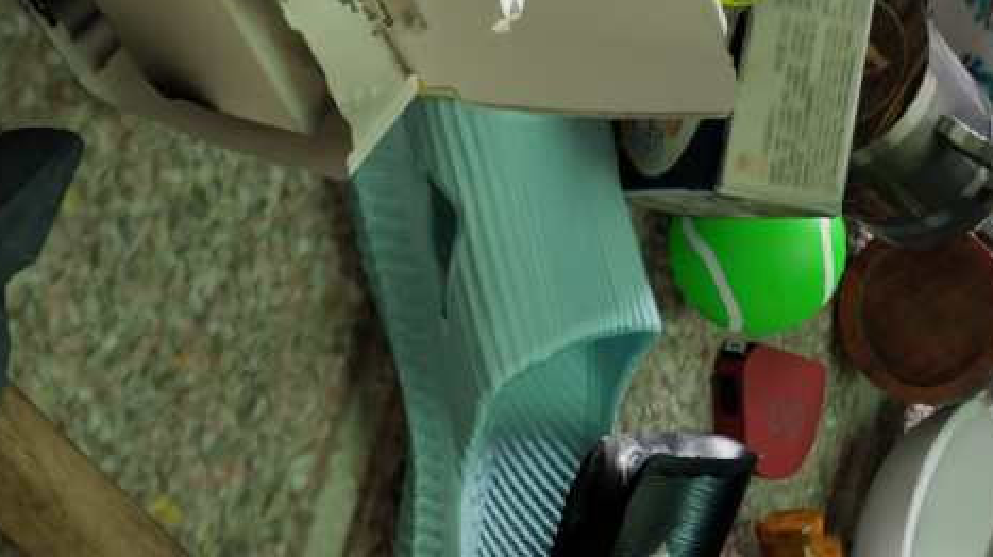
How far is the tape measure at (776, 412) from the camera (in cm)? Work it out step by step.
Endpoints: (771, 345), (771, 481)
True span ≈ 5.4 cm
Apparent span = 481 - 345 = 136 px
Focal length ≈ 1950 px
Distance = focal length * true span / apparent span = 1950 * 5.4 / 136 = 77.4 cm
